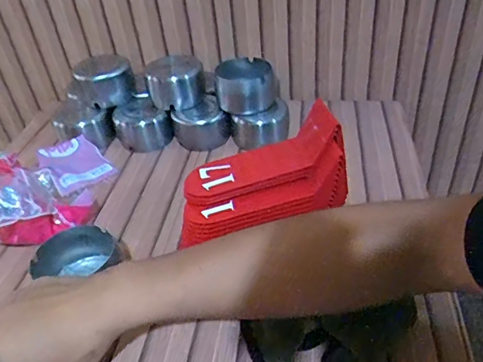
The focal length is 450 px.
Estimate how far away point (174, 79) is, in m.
0.610
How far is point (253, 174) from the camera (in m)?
0.416
